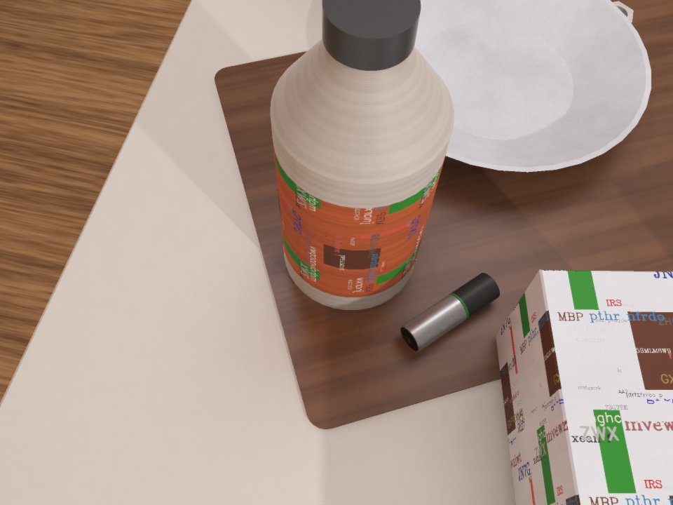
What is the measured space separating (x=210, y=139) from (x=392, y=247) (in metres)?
0.15

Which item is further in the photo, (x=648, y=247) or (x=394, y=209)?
(x=648, y=247)

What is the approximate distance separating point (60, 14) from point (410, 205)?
1.29 metres

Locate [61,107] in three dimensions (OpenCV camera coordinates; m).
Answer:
(-0.504, -0.265, 1.193)

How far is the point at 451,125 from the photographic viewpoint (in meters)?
0.23

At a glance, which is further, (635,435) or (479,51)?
(479,51)

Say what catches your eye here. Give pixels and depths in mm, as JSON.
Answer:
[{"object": "bottle", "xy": [358, 153], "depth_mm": 218}]

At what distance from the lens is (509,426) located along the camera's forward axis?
0.942 feet

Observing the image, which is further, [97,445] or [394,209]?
[97,445]

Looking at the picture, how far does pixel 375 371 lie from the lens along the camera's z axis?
0.994 ft

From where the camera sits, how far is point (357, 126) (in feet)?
0.70

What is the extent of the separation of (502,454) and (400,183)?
138 mm

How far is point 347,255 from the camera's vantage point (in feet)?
0.88

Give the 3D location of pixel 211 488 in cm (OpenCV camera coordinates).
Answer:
(-5.3, 10.1, 27.8)

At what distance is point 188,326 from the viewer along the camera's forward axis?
313 mm

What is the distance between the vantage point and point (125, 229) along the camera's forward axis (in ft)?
1.11

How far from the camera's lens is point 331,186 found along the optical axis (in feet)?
0.75

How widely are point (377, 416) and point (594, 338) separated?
10.4cm
